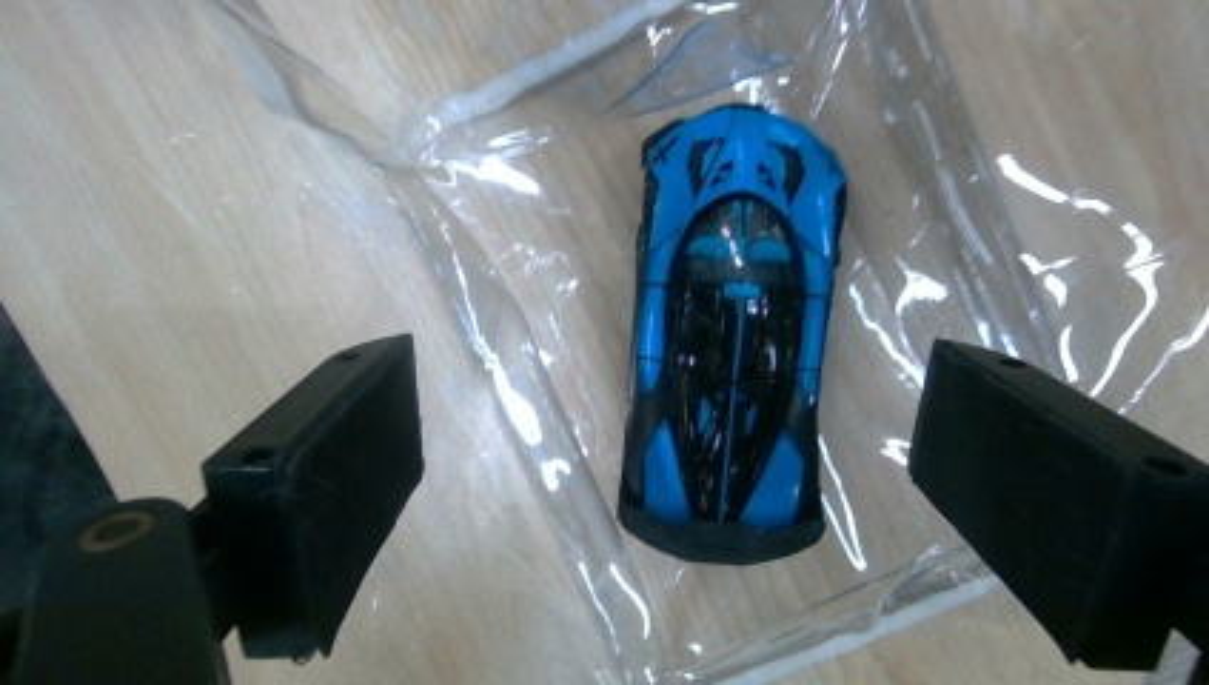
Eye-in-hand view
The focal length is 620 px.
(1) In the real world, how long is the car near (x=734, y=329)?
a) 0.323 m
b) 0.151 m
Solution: b
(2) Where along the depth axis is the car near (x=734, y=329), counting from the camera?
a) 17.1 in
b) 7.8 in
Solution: b
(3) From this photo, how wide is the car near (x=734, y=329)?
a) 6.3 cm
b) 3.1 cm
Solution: a
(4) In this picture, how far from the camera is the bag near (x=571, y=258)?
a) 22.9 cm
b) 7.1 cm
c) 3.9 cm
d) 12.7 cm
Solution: a
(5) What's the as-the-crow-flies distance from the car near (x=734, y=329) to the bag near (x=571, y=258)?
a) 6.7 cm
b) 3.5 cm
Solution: a
